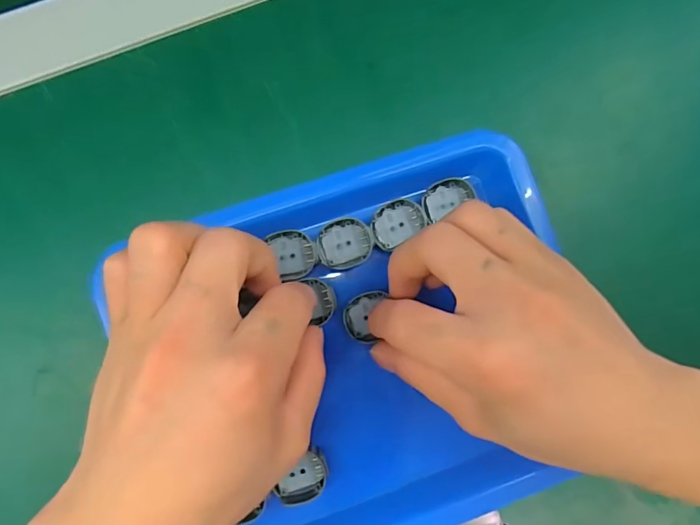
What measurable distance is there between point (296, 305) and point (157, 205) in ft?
0.385

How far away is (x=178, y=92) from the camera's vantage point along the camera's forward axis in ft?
0.808

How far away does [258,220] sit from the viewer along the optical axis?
22.3 centimetres

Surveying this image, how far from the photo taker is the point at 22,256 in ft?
0.760

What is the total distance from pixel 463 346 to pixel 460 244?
0.041m

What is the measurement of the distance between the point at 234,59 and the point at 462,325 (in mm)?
190

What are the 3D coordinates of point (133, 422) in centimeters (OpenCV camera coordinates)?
(-7.1, 5.3, 14.7)

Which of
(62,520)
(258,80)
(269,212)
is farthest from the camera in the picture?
(258,80)

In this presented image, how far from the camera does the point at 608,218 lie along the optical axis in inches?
15.15

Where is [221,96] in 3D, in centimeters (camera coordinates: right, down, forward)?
(-7.0, -9.1, 24.9)

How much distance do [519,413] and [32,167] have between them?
262 mm

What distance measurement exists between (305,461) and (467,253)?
13.2 cm

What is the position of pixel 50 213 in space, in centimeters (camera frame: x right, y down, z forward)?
(-15.7, -2.6, 23.6)

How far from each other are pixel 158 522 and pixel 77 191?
175mm

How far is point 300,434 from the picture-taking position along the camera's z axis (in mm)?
179

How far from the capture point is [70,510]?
0.150m

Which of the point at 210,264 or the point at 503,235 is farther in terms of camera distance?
the point at 503,235

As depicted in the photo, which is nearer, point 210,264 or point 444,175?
point 210,264

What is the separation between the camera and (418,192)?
0.784 feet

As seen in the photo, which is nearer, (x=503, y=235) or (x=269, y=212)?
(x=503, y=235)

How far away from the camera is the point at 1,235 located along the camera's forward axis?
0.757ft

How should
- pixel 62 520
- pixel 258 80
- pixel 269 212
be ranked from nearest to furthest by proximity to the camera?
1. pixel 62 520
2. pixel 269 212
3. pixel 258 80

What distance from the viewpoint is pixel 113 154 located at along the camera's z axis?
242mm
